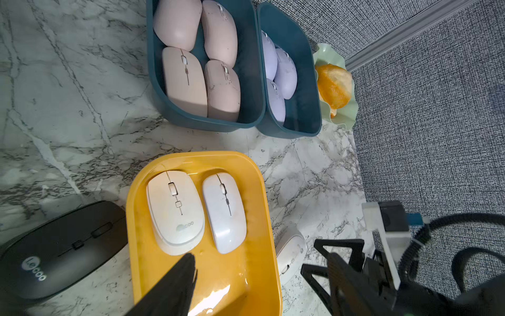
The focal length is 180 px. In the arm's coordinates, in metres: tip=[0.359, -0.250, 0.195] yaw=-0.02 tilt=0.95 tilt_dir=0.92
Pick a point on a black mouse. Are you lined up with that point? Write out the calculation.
Black mouse: at (50, 257)
Going straight down, the gripper lands at: (177, 233)
Offset right in the image ≈ -0.097 m
Offset up in the image ≈ -0.010 m
Image right, in the arm's axes = (cos(yaw), sin(yaw)) = (cos(-0.02), sin(-0.02)) = (1.000, -0.020)
Image up, in the arm's axes = (-sin(yaw), cos(yaw)) = (0.020, 1.000)
Move = offset right × image right + offset up × image up = -0.097 × (1.000, -0.020) + (-0.010) × (0.020, 1.000) = (-0.097, -0.008) m
New position = tip + move = (0.359, -0.250) + (-0.097, -0.008) = (0.262, -0.258) m
Length of the move = √((-0.097)² + (-0.008)²) = 0.097 m
Lined up (within 0.02 m)? 0.097 ≥ 0.02, so no
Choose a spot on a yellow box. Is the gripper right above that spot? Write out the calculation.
Yellow box: at (237, 287)
Going straight down, the gripper lands at: (177, 233)
Offset right in the image ≈ 0.107 m
Offset up in the image ≈ -0.085 m
Image right, in the arm's axes = (cos(yaw), sin(yaw)) = (cos(-0.02), sin(-0.02)) = (1.000, -0.020)
Image up, in the arm's axes = (-sin(yaw), cos(yaw)) = (0.020, 1.000)
Move = offset right × image right + offset up × image up = 0.107 × (1.000, -0.020) + (-0.085) × (0.020, 1.000) = (0.105, -0.087) m
New position = tip + move = (0.359, -0.250) + (0.105, -0.087) = (0.464, -0.337) m
Length of the move = √(0.105² + (-0.087)²) = 0.136 m
Lined up (within 0.02 m)? 0.136 ≥ 0.02, so no
